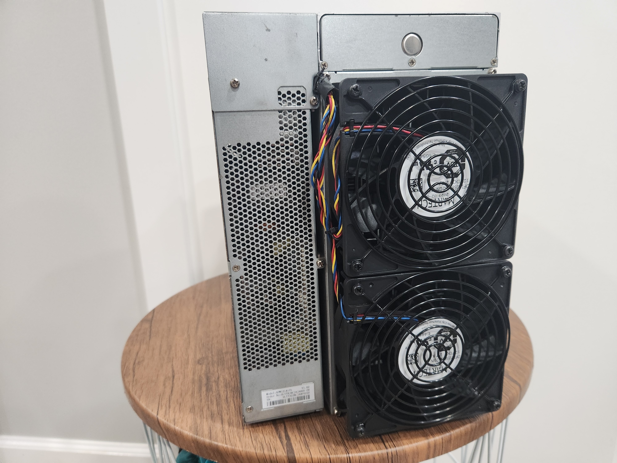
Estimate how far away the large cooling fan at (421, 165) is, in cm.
27.1
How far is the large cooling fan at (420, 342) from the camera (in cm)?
30.1
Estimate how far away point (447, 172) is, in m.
0.250
